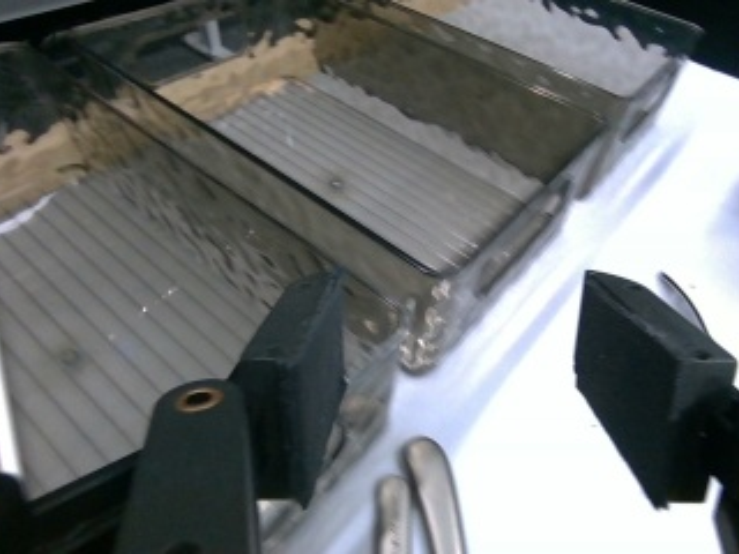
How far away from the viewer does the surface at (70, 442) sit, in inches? 9 in.
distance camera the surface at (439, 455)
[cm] 21 cm.
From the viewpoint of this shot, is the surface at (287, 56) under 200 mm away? Nope.
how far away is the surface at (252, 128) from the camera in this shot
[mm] 367 mm.
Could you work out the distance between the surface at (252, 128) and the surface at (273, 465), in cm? 33 cm.
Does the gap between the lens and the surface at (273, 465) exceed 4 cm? Yep.
